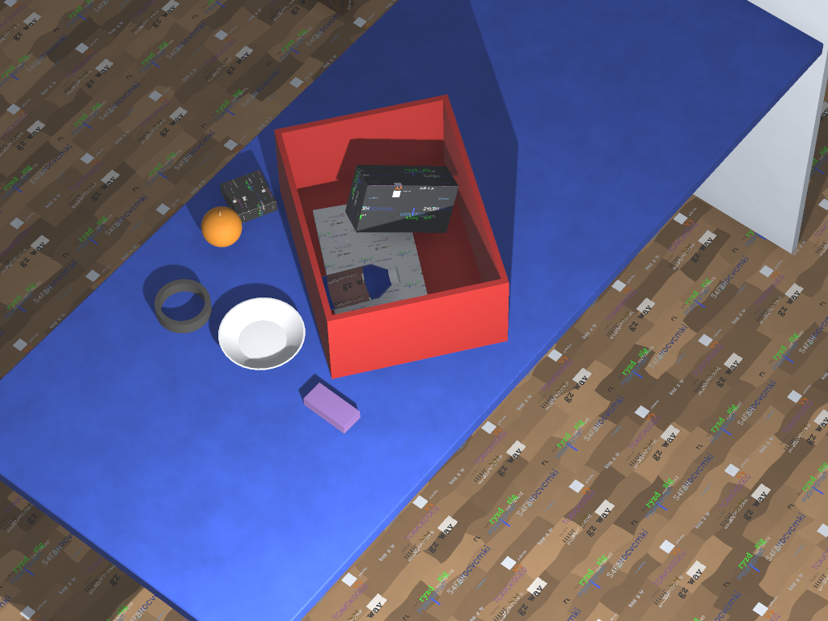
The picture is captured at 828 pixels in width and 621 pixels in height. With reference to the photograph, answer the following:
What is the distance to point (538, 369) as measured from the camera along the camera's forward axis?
5.081m

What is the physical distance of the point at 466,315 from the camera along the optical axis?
167.60 inches

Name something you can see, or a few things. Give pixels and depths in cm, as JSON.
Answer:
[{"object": "box", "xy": [401, 199], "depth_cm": 437.6}, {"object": "plate", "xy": [261, 333], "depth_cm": 436.1}]

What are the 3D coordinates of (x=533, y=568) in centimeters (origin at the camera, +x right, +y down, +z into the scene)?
(22.0, 47.7, 483.6)

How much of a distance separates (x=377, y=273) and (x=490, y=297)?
210 mm

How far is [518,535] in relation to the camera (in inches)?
191.96

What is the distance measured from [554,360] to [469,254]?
0.698m

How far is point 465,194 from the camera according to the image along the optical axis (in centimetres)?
439.9

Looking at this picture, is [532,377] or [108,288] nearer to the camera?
[108,288]

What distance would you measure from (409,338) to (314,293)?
0.175 metres

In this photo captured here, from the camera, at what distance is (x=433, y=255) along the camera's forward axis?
4.446 m

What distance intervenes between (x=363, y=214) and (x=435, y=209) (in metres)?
0.128

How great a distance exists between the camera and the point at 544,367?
16.677 feet

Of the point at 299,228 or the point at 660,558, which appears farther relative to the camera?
the point at 660,558

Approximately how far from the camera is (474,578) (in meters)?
4.827

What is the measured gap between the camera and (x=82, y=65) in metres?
5.527

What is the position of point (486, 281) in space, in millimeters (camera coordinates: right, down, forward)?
(121, -48, 4374)

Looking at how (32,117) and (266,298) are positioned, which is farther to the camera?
(32,117)
